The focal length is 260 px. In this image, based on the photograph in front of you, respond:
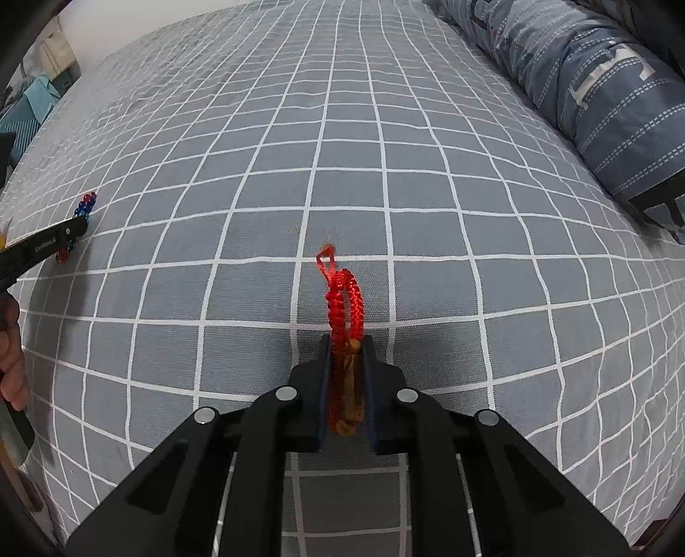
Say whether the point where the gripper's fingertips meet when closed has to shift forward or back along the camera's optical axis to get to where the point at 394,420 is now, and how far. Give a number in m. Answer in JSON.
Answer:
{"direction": "back", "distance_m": 0.061}

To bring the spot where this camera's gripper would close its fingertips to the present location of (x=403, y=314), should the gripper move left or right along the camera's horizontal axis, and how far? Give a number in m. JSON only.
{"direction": "right", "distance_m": 0.026}

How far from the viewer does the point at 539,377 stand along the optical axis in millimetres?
112

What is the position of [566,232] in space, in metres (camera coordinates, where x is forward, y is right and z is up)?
(0.156, 0.173, 0.037)

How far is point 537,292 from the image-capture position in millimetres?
133

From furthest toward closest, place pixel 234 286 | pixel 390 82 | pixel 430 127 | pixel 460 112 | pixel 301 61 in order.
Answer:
pixel 301 61 → pixel 390 82 → pixel 460 112 → pixel 430 127 → pixel 234 286

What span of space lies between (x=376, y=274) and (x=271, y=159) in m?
0.124

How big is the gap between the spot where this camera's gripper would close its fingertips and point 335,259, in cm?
5.0

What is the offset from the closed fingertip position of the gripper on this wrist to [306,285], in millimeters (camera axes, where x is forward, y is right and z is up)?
(6, -24, 33)

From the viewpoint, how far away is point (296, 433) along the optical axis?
0.062 meters

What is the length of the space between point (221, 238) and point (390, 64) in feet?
1.153

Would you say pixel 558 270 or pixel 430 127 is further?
pixel 430 127

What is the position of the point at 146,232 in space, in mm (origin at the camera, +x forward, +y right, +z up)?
(147, -149, 34)

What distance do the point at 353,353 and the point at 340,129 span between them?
18.7 cm

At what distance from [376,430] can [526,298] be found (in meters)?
0.123

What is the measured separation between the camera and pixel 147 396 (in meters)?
0.102

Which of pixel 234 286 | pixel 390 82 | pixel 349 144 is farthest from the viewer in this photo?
pixel 390 82

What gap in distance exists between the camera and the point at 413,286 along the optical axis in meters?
0.136

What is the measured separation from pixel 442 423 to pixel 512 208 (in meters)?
0.169

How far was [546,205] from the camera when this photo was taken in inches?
6.70

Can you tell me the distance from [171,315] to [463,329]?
0.525ft

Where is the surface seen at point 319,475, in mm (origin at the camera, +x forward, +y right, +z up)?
(96, -14, -91)

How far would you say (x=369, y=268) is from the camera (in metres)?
0.140

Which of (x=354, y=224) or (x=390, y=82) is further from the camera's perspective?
(x=390, y=82)

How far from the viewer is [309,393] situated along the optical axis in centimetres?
7.7

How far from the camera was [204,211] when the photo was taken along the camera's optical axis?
156 mm

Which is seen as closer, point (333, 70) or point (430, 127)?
point (430, 127)
